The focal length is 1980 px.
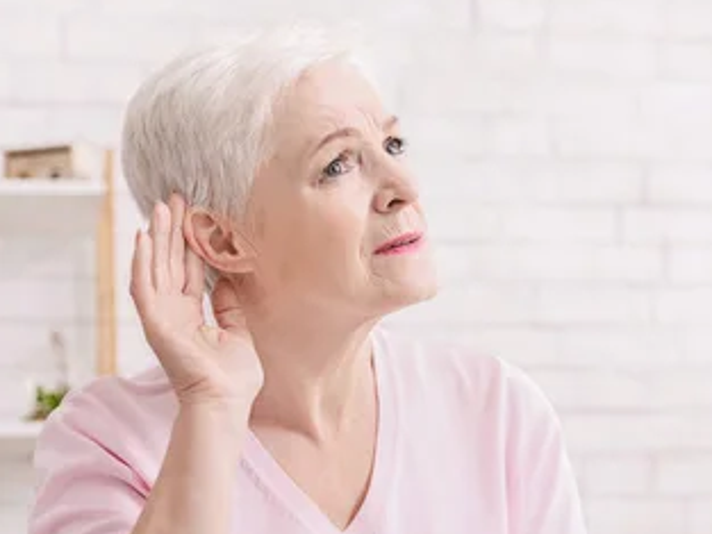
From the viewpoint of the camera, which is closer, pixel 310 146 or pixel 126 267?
pixel 310 146

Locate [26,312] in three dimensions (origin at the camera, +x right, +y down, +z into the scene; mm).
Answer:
(-686, 95, 4180)

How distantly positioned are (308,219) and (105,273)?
226cm

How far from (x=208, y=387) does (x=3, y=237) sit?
2.61 m

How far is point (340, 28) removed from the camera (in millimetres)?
1885

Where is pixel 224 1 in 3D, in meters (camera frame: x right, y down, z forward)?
(-0.28, -0.58, 4.33)

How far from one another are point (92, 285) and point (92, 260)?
5 centimetres

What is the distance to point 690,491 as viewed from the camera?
4337mm

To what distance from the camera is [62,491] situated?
1.76 metres

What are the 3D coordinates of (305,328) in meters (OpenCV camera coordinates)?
(-0.05, 0.06, 1.83)

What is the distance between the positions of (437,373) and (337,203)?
249 millimetres

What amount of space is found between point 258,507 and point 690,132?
110 inches

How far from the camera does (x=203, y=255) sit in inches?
72.4

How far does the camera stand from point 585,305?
434 cm

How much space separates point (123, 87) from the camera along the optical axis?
168 inches

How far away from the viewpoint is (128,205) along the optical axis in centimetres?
424

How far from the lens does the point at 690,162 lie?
4.40 meters

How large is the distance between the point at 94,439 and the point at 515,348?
259 centimetres

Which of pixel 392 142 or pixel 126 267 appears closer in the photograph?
pixel 392 142

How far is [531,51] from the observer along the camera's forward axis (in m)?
4.40

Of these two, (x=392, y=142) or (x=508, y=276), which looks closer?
(x=392, y=142)
